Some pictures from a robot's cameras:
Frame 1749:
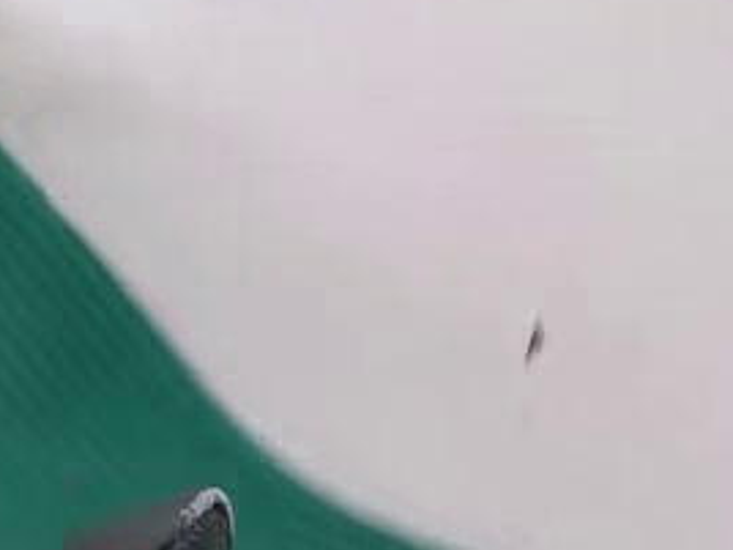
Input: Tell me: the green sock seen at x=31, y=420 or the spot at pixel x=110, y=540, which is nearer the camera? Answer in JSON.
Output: {"estimate": "spot at pixel x=110, y=540"}
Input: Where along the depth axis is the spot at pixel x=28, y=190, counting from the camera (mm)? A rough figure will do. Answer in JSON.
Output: {"estimate_mm": 240}
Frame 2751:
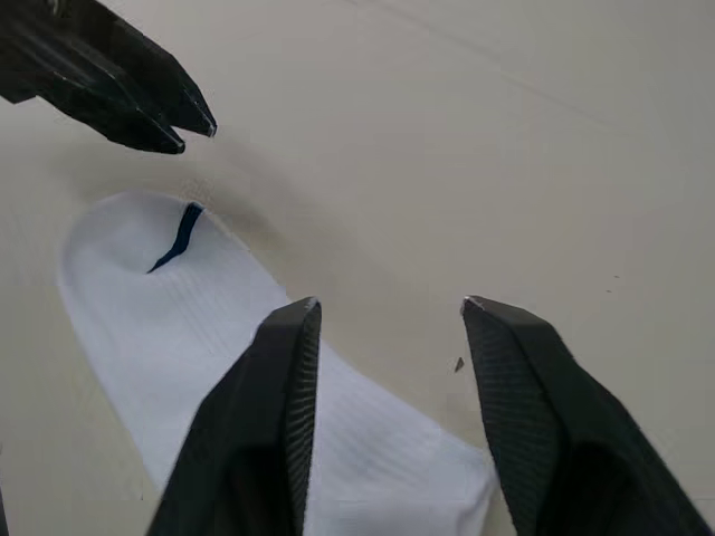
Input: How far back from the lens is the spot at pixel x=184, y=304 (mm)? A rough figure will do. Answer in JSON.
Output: {"estimate_mm": 216}
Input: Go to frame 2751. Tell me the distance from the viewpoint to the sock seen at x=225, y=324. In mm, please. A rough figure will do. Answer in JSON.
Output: {"estimate_mm": 208}
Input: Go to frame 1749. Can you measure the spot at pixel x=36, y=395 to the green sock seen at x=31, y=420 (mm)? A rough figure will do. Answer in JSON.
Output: {"estimate_mm": 6}
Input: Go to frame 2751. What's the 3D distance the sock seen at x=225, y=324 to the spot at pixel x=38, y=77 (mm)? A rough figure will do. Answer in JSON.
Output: {"estimate_mm": 127}
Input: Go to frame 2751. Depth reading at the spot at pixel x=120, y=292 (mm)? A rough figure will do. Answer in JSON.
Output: {"estimate_mm": 222}
